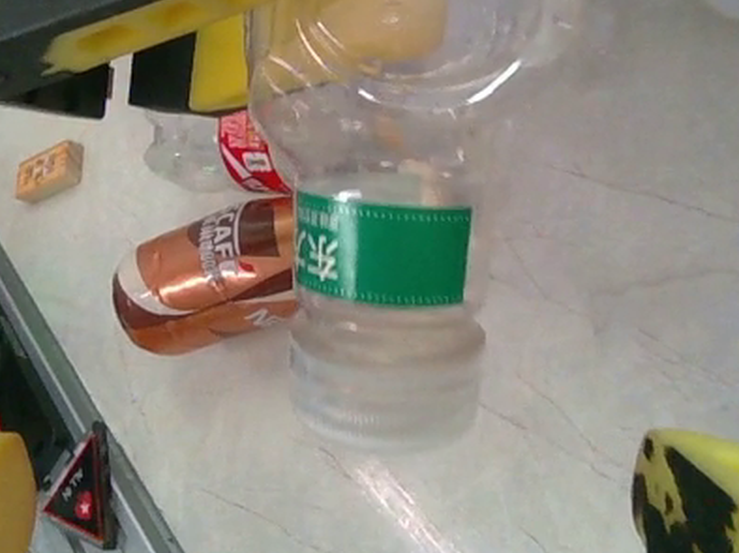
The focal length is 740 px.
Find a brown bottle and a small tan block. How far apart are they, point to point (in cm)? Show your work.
Brown bottle: at (209, 283), depth ≈ 32.5 cm
Small tan block: at (47, 173), depth ≈ 51.8 cm
Gap across the image ≈ 15.3 cm
Depth gap = 51.8 − 32.5 = 19.3 cm
Distance = √(gap across the image² + depth gap²) = √(15.3² + 19.3²) = 24.6 cm
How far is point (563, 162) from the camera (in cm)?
30.1
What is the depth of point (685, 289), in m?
0.258
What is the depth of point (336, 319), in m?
0.135
